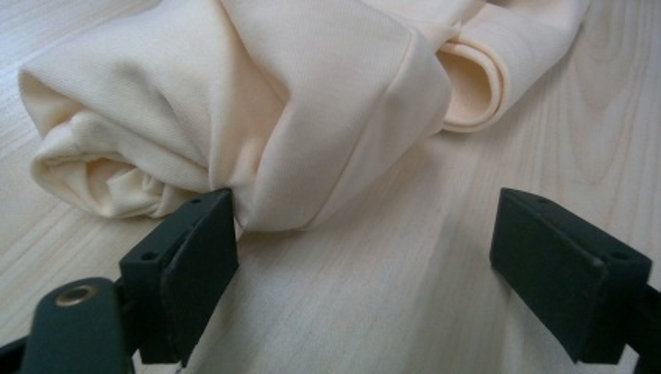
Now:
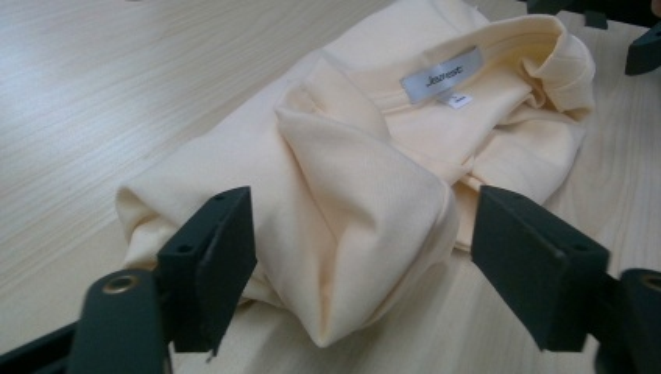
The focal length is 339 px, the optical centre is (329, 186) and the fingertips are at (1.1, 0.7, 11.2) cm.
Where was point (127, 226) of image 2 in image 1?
[40, 126]
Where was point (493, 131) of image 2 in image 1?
[483, 2]
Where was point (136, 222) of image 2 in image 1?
[52, 120]
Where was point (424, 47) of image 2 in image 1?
out of view
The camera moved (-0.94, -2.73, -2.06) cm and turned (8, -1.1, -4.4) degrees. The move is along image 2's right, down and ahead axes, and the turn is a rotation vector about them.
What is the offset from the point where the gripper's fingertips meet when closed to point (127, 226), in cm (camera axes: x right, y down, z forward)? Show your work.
In image 1: (40, 126)
Lens distortion: small
Corrected for the turn = (40, 126) rotated by (-8, 1.1, 4.4) degrees = (60, 154)
Shift in y = 154 - 226 = -72 px
Pixels from centre = 154 - 186 = -32 px
Depth = (focal length * move down - pixels from centre * move ahead) / shift = (339 * (-2.73) - (-32) * (-2.06)) / (-72) = (-925.47 - 65.92) / (-72) = -991.39 / (-72) = 13.8 cm
Right of the camera = (x - centre x) * depth / focal length = (127 - 329) * 13.8 / 339 = -8.2 cm
Down from the camera = (y - centre y) * depth / focal length = (226 - 186) * 13.8 / 339 = 1.6 cm
From the fingertips = (right, down, depth) - fingertips = (-8.2, 1.6, 13.8) - (1.1, 0.7, 11.2) = (-9.3, 0.9, 2.6) cm
Between the fingers? no
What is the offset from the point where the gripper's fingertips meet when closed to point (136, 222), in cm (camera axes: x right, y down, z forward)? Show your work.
In image 1: (52, 120)
Lens distortion: small
Corrected for the turn = (52, 120) rotated by (-8, 1.1, 4.4) degrees = (72, 149)
Shift in y = 149 - 222 = -73 px
Pixels from centre = 149 - 186 = -37 px
Depth = (focal length * move down - pixels from centre * move ahead) / shift = (339 * (-2.73) - (-37) * (-2.06)) / (-73) = (-925.47 - 76.22) / (-73) = -1001.69 / (-73) = 13.7 cm
Right of the camera = (x - centre x) * depth / focal length = (136 - 329) * 13.7 / 339 = -7.8 cm
Down from the camera = (y - centre y) * depth / focal length = (222 - 186) * 13.7 / 339 = 1.5 cm
From the fingertips = (right, down, depth) - fingertips = (-7.8, 1.5, 13.7) - (1.1, 0.7, 11.2) = (-8.9, 0.8, 2.5) cm
Between the fingers? no
